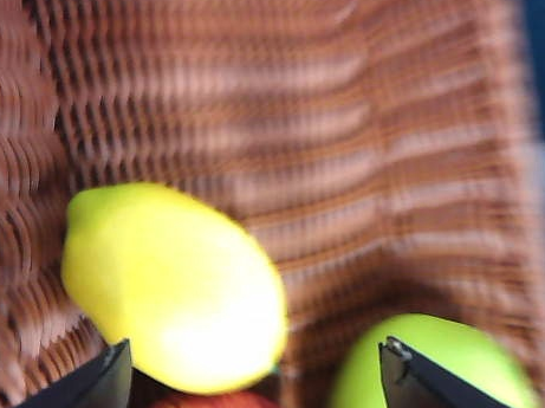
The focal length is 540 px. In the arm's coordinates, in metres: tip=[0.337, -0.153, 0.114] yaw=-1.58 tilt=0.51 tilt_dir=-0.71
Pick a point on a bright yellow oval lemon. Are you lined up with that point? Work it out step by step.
Bright yellow oval lemon: pixel (173, 289)
Spot straight below the gripper: (218, 350)
Gap right in the picture ≈ -0.013 m
Gap up in the picture ≈ 0.019 m
Picture right, in the arm's axes = (cos(yaw), sin(yaw)) = (cos(-1.58), sin(-1.58)) = (-0.009, -1.000)
Picture up, in the arm's axes = (-sin(yaw), cos(yaw)) = (1.000, -0.009)
Move = gap right × picture right + gap up × picture up = -0.013 × (-0.009, -1.000) + 0.019 × (1.000, -0.009) = (0.019, 0.013) m
Target = tip + move = (0.337, -0.153) + (0.019, 0.013) = (0.356, -0.140) m
Length of the move = √(0.019² + 0.013²) = 0.023 m
Lined up (within 0.02 m)? 0.023 ≥ 0.02, so no
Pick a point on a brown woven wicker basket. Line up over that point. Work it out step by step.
Brown woven wicker basket: pixel (263, 117)
Spot straight below the gripper: (218, 350)
Gap right in the picture ≈ 0.033 m
Gap up in the picture ≈ 0.086 m
Picture right, in the arm's axes = (cos(yaw), sin(yaw)) = (cos(-1.58), sin(-1.58)) = (-0.009, -1.000)
Picture up, in the arm's axes = (-sin(yaw), cos(yaw)) = (1.000, -0.009)
Move = gap right × picture right + gap up × picture up = 0.033 × (-0.009, -1.000) + 0.086 × (1.000, -0.009) = (0.086, -0.034) m
Target = tip + move = (0.337, -0.153) + (0.086, -0.034) = (0.423, -0.187) m
Length of the move = √(0.086² + (-0.034)²) = 0.092 m
Lined up before moving (within 0.02 m)? 0.092 ≥ 0.02, so no
